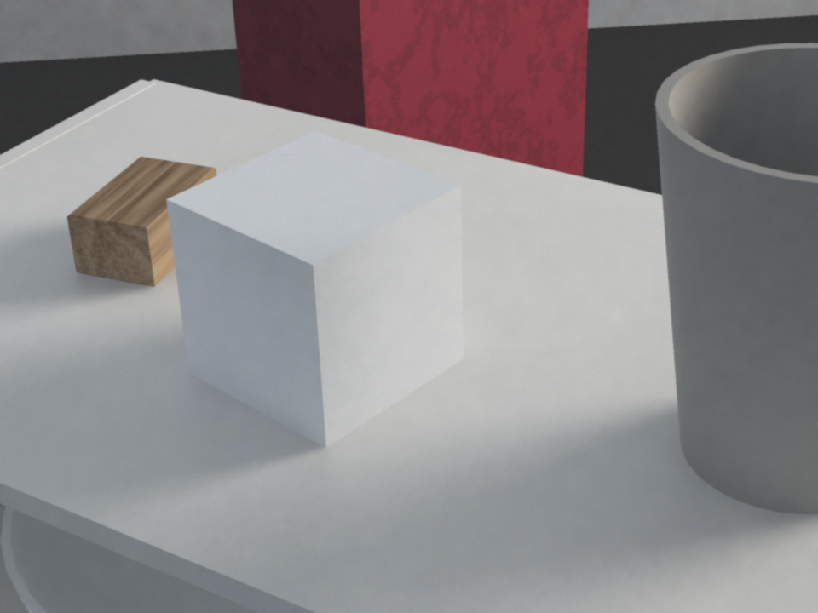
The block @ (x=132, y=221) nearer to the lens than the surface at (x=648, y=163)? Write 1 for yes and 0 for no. 1
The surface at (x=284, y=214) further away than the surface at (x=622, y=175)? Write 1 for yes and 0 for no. 0
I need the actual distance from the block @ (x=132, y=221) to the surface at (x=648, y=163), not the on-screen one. 2548 millimetres
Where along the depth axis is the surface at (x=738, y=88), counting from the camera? 367 millimetres
